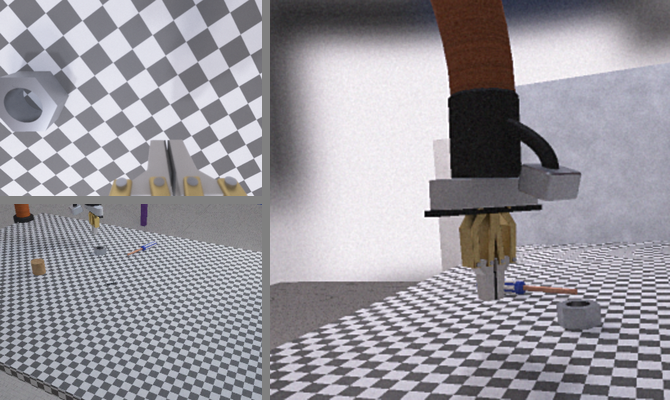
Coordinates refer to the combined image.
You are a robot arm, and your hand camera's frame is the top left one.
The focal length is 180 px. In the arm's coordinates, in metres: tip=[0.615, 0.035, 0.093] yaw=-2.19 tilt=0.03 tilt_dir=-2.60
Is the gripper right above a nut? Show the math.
Nut: pixel (19, 106)
Spot straight below the gripper: (159, 120)
Gap right in the image ≈ -0.104 m
Gap up in the image ≈ 0.020 m
Image right, in the arm's axes = (cos(yaw), sin(yaw)) = (cos(-2.19), sin(-2.19)) = (-0.580, -0.814)
Image up, in the arm's axes = (-sin(yaw), cos(yaw)) = (0.814, -0.580)
Move = gap right · image right + gap up · image up = -0.104 · (-0.580, -0.814) + 0.020 · (0.814, -0.580) = (0.077, 0.073) m
Target = tip + move = (0.615, 0.035) + (0.077, 0.073) = (0.692, 0.108) m
Distance to move = √(0.077² + 0.073²) = 0.106 m
Lined up (within 0.02 m)? 0.106 ≥ 0.02, so no
